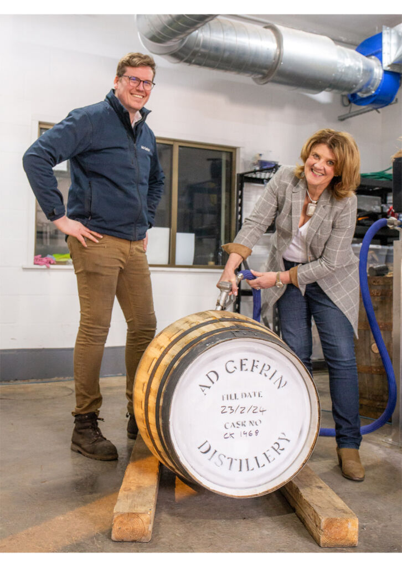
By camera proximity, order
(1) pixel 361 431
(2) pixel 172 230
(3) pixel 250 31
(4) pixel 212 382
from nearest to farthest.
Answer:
(4) pixel 212 382
(1) pixel 361 431
(3) pixel 250 31
(2) pixel 172 230

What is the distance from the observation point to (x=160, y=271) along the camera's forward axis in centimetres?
460

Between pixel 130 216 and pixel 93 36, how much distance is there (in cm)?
286

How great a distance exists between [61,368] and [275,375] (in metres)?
2.95

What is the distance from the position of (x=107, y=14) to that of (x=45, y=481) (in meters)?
3.96

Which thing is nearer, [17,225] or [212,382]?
[212,382]

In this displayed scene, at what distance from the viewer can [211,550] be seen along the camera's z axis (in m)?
1.47

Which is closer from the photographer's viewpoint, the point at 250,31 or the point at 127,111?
the point at 127,111

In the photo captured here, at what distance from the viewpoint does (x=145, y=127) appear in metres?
2.37

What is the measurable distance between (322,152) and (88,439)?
164cm

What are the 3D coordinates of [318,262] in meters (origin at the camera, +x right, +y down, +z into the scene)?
(0.51, -0.09, 2.11)

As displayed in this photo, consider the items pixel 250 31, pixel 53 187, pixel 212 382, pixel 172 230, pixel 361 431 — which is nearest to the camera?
pixel 212 382

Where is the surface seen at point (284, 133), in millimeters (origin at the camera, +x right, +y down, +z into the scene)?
(883, -1587, 5172)

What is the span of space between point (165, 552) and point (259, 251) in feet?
12.7

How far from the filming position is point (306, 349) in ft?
7.37

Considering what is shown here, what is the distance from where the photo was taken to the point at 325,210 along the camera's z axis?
2.12 m

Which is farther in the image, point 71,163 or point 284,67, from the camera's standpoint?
point 284,67

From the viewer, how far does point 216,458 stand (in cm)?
153

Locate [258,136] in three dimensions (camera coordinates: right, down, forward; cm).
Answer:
(59, -153, 507)

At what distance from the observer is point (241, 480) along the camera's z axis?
154 centimetres

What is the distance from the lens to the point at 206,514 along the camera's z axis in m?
1.69

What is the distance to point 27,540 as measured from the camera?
1503 millimetres

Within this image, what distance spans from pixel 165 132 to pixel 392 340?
296 cm
